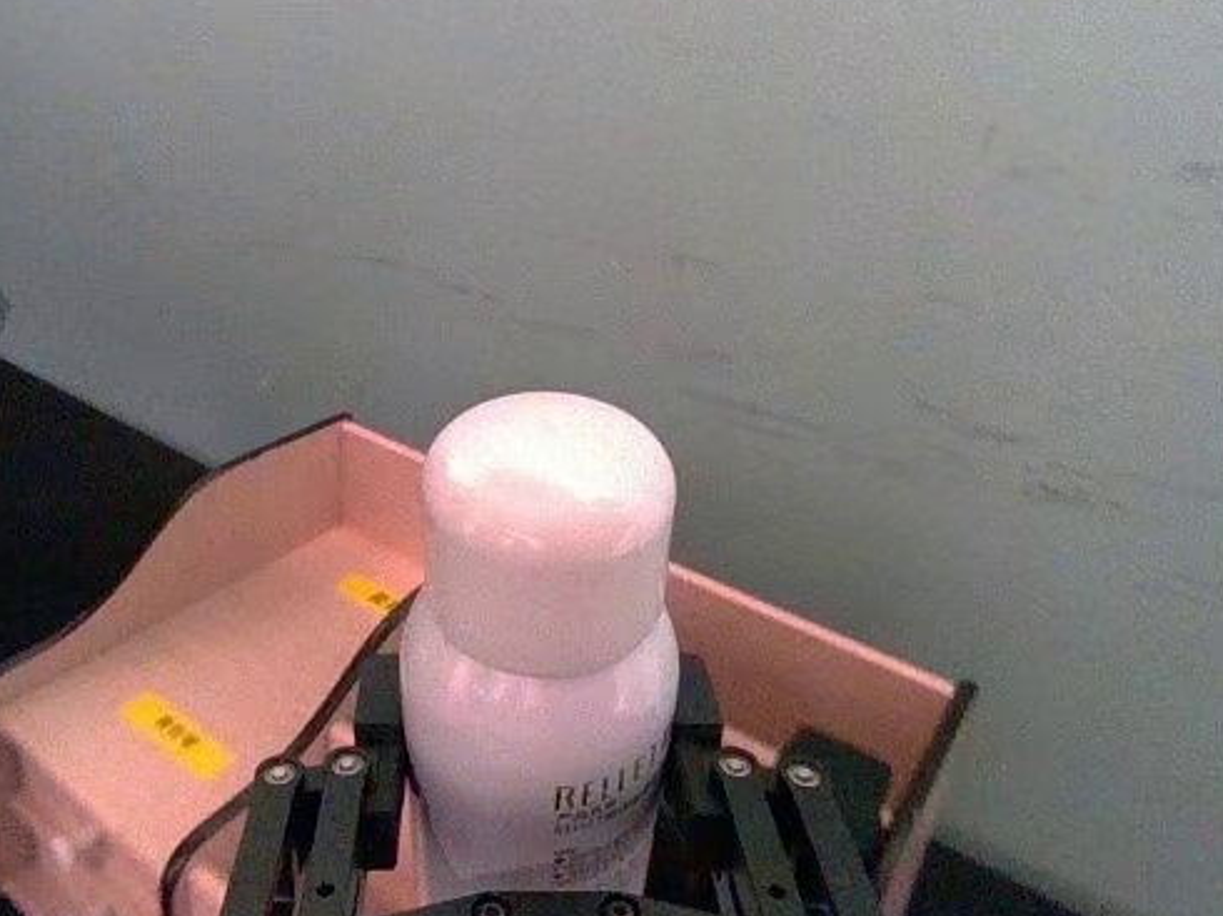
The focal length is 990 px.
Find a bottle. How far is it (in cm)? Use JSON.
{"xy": [535, 645], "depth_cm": 12.4}
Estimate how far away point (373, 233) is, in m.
0.526
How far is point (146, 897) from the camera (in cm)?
30.9
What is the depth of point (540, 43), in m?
0.430
